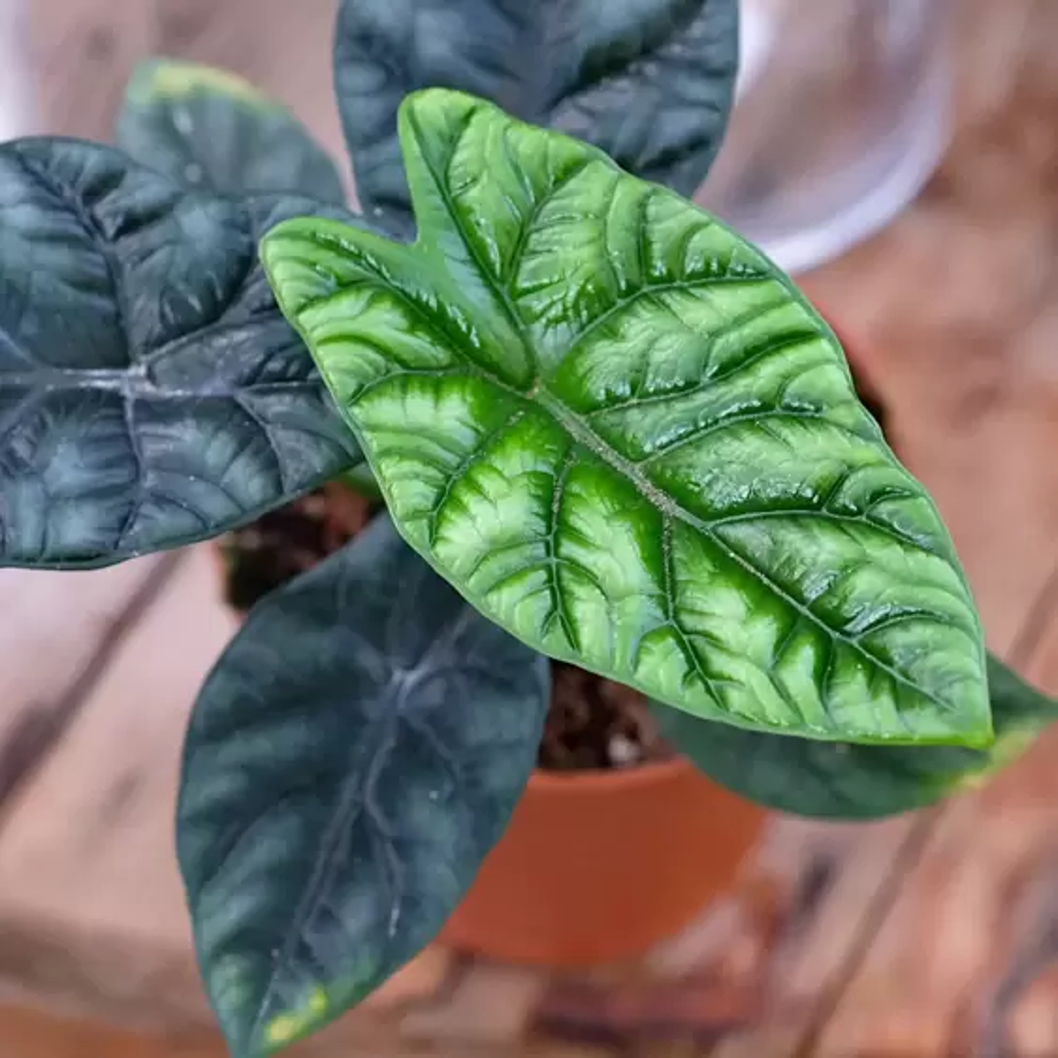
As far as I can tell, the terracotta pot at (610, 853) is 0.342 metres from the camera.
The vector from point (876, 834) to point (661, 865) has a length of 0.047 metres.
The depth of the green leaf at (637, 441) is 0.241 metres.
A string stretched from the terracotta pot at (610, 853) to the green leaf at (637, 441) would measure 0.118 metres.
With point (661, 865) set to zero depth, point (953, 194) sits at 0.097 metres.
Relative to the camera, point (876, 834) sits at a depth of 0.374 metres.
Point (1017, 174) has a depth from the camera of 0.445 metres.
Going straight from point (1017, 174) to point (953, 194) covers 0.014 metres.
